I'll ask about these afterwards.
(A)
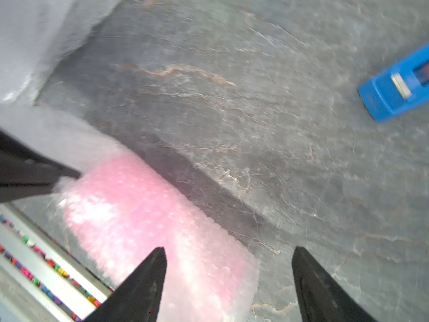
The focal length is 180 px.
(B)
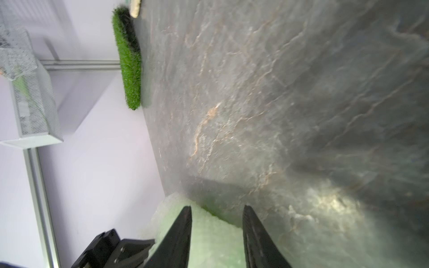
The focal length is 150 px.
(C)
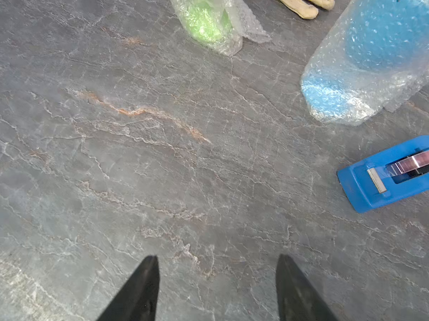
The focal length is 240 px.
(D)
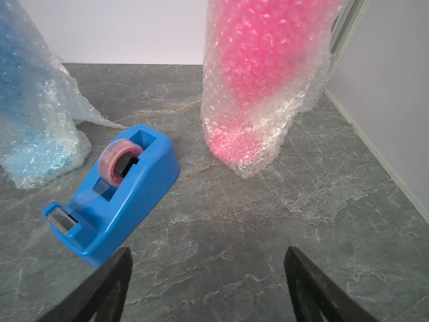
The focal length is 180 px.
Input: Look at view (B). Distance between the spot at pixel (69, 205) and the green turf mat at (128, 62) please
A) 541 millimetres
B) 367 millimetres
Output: A
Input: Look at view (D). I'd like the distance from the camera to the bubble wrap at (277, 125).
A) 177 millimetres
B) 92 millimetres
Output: A
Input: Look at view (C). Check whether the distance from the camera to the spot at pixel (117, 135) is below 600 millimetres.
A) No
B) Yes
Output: B
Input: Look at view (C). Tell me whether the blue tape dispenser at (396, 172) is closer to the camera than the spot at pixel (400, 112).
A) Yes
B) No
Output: A
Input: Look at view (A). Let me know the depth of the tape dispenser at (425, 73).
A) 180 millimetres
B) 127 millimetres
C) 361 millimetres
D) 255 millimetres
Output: A
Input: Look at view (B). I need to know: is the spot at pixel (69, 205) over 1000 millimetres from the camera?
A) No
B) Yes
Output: A
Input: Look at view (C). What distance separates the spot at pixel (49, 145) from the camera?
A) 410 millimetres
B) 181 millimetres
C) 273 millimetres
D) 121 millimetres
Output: C
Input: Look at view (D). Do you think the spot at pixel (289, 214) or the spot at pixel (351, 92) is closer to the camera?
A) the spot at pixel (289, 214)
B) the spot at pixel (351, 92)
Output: A
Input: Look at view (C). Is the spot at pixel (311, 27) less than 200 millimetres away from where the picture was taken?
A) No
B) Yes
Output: A
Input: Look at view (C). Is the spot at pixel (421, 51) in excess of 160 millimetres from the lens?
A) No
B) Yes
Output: B
